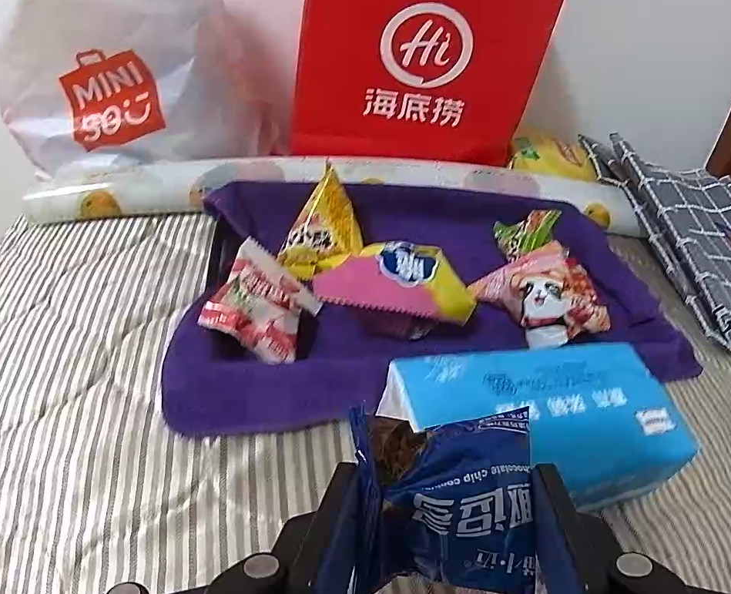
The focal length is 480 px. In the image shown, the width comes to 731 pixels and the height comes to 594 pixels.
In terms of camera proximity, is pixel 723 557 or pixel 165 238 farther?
pixel 165 238

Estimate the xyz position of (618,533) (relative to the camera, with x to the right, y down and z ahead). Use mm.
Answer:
(140, 132, 215)

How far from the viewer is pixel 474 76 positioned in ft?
1.363

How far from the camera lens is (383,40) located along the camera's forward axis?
0.391 m

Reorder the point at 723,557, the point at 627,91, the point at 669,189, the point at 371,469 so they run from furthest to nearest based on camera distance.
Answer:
the point at 627,91, the point at 669,189, the point at 723,557, the point at 371,469

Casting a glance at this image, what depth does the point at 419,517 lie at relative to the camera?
0.097 meters

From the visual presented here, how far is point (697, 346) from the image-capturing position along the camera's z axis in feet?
1.187

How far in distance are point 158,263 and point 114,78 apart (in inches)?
6.75

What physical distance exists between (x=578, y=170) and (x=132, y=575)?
1.914 ft

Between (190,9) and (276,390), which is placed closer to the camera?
(276,390)

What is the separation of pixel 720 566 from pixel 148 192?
0.517 meters

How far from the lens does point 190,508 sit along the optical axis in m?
0.212

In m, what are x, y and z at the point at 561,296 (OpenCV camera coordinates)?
(0.125, -0.002, 0.287)

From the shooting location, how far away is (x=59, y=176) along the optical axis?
1.221 ft

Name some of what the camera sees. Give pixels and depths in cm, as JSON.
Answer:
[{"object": "pink-and-yellow packet", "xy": [407, 283], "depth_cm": 27.2}, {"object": "striped bed", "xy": [68, 476], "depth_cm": 21.1}, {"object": "red paper bag", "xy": [422, 45], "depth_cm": 39.5}, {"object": "yellow triangular packet", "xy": [322, 229], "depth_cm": 34.7}, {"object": "blue cookie packet", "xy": [461, 499], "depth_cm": 9.6}, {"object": "purple towel", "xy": [268, 391], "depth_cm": 24.1}]

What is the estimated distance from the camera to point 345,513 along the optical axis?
8.8 centimetres

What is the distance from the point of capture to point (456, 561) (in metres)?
0.092

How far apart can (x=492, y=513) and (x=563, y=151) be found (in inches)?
21.68
